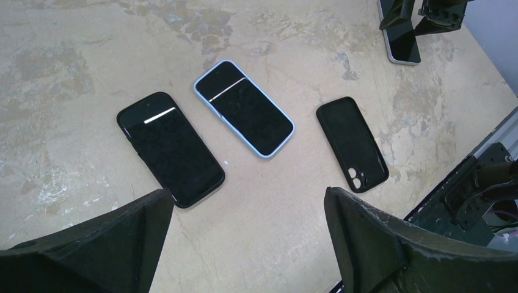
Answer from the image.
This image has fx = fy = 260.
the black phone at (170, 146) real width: 0.074m.
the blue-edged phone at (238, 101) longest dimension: 0.151m.
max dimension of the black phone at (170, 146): 0.151m.
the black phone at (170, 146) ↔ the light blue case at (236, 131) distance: 0.091m.
